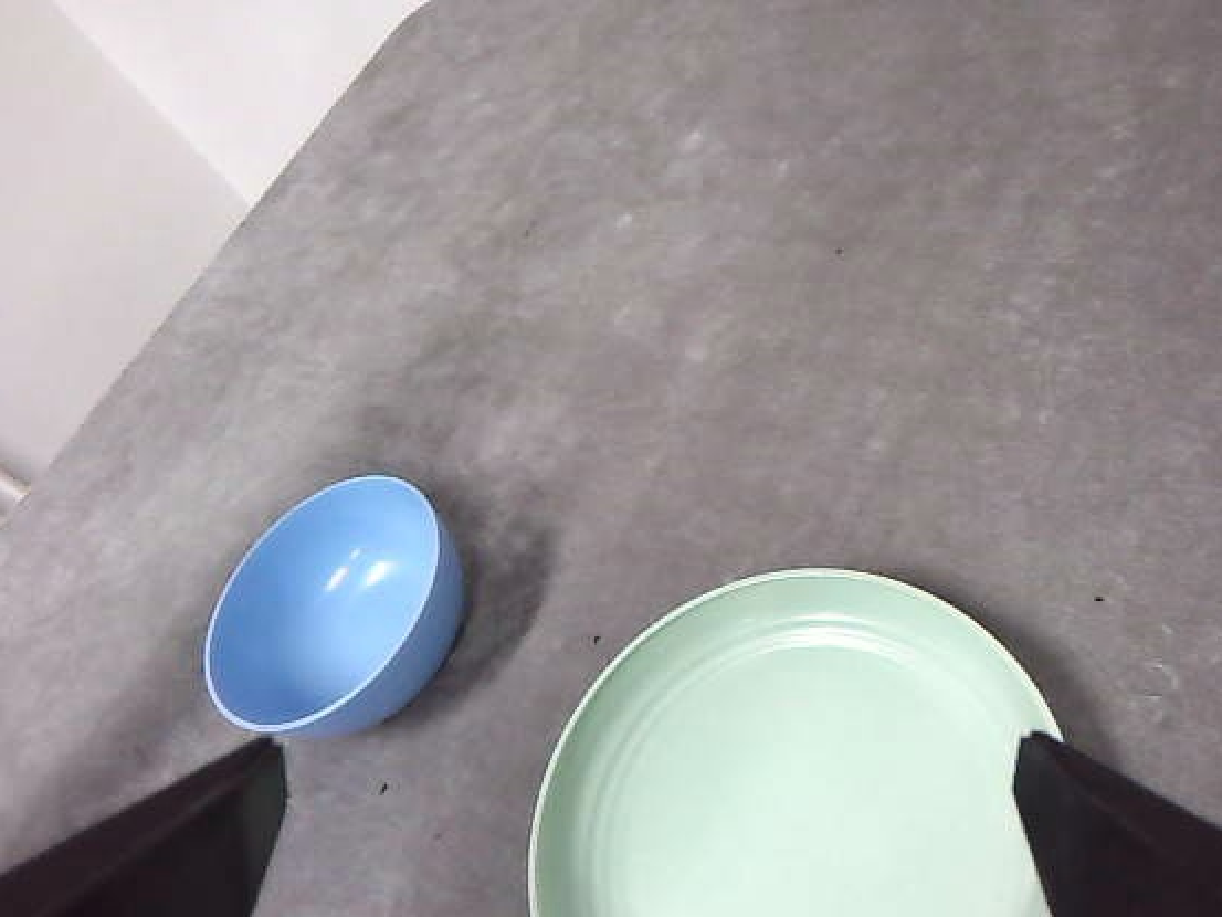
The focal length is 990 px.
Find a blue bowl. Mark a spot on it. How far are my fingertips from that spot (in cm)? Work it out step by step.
Where the fingertips would meet: at (657, 766), depth: about 12.3 cm
Blue bowl: at (339, 608), depth: about 53.1 cm
Ahead = object depth - fingertip depth = 53.1 - 12.3 = 40.8 cm
Right of the fingertips: about -16.6 cm
Down from the fingertips: about 1.4 cm
Straight-line distance = sqrt(ahead^2 + right^2 + down^2) = sqrt(40.8^2 + (-16.6)^2 + 1.4^2) = 44.1 cm
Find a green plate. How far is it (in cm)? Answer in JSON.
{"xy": [781, 867], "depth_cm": 36.2}
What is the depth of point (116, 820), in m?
0.099
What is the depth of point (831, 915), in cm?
34.6
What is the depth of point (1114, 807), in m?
0.100
